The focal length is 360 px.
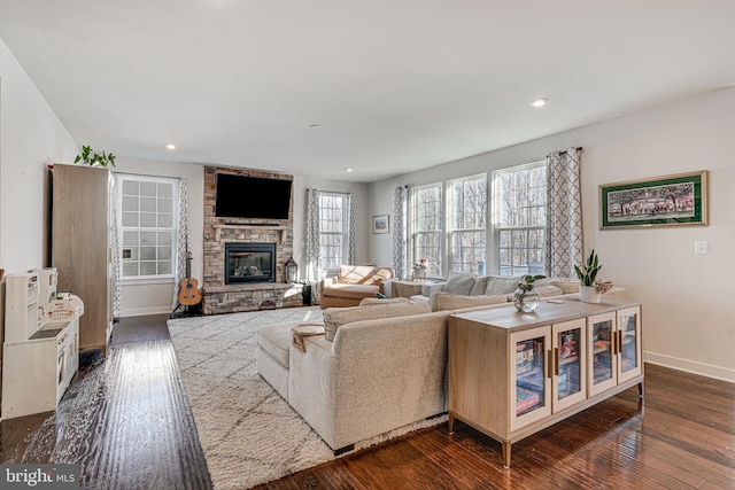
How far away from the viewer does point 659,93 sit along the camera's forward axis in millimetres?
3322

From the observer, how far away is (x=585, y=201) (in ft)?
14.0

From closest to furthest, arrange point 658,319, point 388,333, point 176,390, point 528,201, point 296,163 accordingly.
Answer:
point 388,333
point 176,390
point 658,319
point 528,201
point 296,163

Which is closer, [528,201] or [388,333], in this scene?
[388,333]

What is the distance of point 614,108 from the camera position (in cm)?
366

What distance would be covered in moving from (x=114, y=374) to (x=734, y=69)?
586cm

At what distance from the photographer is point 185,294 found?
602 cm

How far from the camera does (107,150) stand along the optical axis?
5398mm

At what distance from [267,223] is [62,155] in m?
3.32

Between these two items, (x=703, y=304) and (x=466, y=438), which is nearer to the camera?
(x=466, y=438)

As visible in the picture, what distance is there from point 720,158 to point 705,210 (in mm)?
468

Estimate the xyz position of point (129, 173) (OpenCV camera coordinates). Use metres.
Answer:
(-3.89, -1.16, 5.94)

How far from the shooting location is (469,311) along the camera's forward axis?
247 centimetres

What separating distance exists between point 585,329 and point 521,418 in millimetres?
790

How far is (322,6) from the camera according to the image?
2098 mm

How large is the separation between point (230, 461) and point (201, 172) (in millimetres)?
5532

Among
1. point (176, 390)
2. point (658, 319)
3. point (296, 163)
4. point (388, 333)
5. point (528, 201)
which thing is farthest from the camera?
point (296, 163)

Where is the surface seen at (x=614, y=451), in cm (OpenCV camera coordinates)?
(145, 121, 213)

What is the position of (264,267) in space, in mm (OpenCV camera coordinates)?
(-2000, 447, 7090)

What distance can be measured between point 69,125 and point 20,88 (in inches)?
61.6

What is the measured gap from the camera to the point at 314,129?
4348 millimetres

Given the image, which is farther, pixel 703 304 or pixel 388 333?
pixel 703 304

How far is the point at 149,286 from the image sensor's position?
20.3 ft
